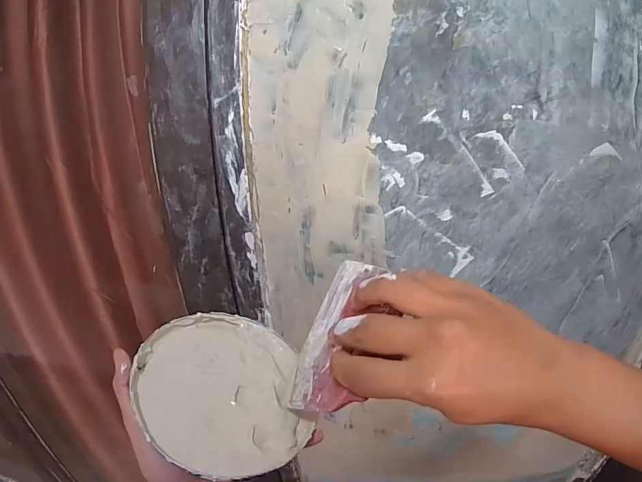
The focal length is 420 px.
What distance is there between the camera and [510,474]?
2.153 feet

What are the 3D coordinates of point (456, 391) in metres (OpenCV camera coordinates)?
(0.066, 0.075, 0.189)

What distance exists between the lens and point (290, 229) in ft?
1.480

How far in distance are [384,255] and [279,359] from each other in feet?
0.572

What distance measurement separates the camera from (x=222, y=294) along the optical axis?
509 mm

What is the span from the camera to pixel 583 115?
1.174ft

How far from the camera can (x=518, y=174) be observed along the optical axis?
398 millimetres

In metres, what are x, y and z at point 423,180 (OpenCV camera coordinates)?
(0.103, -0.062, 0.413)

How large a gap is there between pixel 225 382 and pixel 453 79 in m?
0.338

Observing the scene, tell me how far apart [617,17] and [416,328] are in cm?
38.3

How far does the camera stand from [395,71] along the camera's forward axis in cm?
36.6

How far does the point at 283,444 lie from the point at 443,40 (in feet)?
1.222

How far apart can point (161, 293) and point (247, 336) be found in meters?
0.544

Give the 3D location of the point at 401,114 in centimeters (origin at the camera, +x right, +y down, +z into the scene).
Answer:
(7.5, -12.3, 38.4)

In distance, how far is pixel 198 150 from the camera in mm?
425

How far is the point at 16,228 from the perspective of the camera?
2.596 ft

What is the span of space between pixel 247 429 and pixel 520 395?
19.4 centimetres

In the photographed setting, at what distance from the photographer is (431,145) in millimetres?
395
